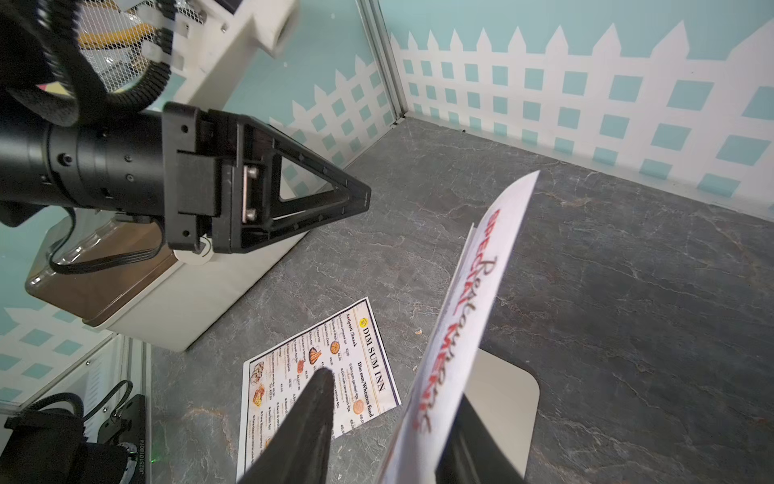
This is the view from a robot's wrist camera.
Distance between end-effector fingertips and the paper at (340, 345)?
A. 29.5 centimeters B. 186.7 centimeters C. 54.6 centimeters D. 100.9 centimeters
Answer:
A.
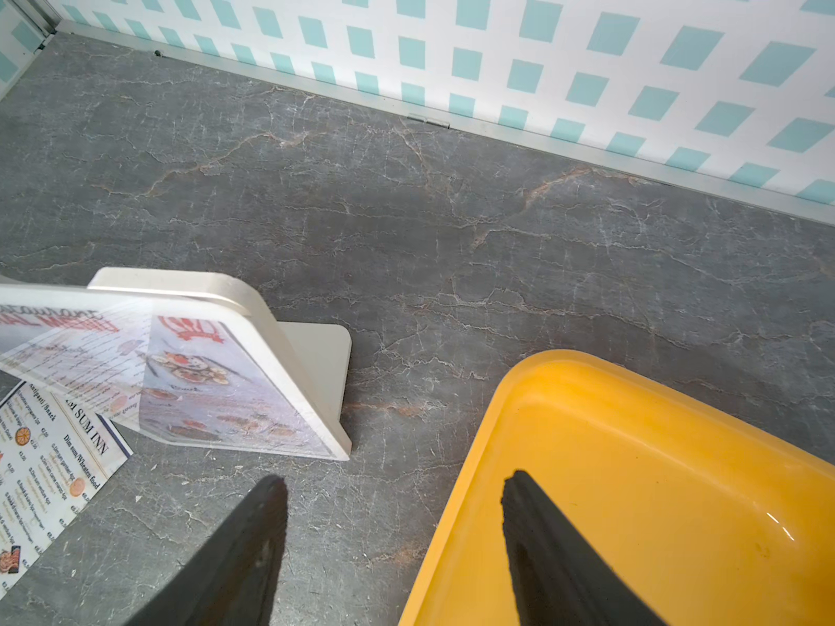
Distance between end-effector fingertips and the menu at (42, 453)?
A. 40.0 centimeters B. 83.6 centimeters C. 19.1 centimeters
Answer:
A.
